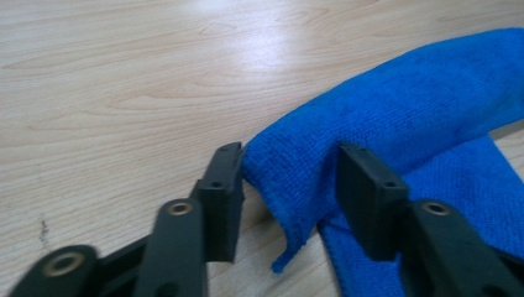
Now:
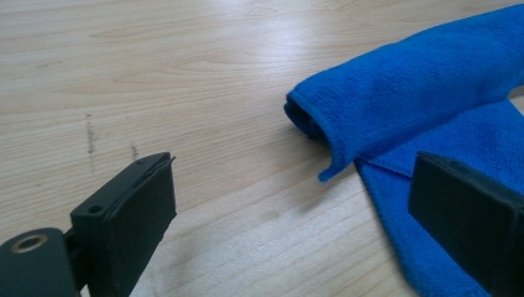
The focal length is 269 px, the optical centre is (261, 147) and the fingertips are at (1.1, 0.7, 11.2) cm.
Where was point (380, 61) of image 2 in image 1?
[343, 109]
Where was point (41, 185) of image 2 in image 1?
out of view
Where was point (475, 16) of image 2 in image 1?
[451, 40]
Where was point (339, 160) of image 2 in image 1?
[295, 244]
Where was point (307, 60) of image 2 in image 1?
[267, 88]
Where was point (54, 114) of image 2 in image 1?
out of view
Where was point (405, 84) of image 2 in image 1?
[374, 139]
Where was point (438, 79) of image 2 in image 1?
[411, 129]
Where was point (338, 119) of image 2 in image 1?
[291, 197]
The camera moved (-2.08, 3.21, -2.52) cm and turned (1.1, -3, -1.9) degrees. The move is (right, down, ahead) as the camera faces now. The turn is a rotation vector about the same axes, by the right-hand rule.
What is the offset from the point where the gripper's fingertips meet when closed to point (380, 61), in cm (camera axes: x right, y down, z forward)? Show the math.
In image 1: (343, 109)
Lens distortion: small
Corrected for the turn = (343, 109) rotated by (-1.1, 3, 1.9) degrees = (360, 117)
Disparity in y = 117 - 61 = 56 px
Pixels from centre = 117 - 147 = -30 px
Depth = (focal length × move down - pixels from centre × move ahead) / disparity = (269 × 3.21 - (-30) × (-2.52)) / 56 = (863.49 - 75.6) / 56 = 787.89 / 56 = 14.1 cm
Right of the camera = (x - centre x) × depth / focal length = (380 - 261) × 14.1 / 269 = 6.2 cm
Down from the camera = (y - centre y) × depth / focal length = (61 - 147) × 14.1 / 269 = -4.5 cm
From the fingertips = (right, down, depth) - fingertips = (6.2, -4.5, 14.1) - (1.1, 0.7, 11.2) = (5.1, -5.2, 2.9) cm
Between the fingers? no
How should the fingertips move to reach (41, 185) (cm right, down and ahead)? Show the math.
In image 1: out of view, so can't triangulate
Estimated depth ≈ 12.9 cm
Right of the camera ≈ -10.7 cm
Down from the camera ≈ 1.8 cm
From the fingertips = (right, down, depth) - fingertips = (-10.7, 1.8, 12.9) - (1.1, 0.7, 11.2) = (-11.8, 1.1, 1.7) cm
Between the fingers? no
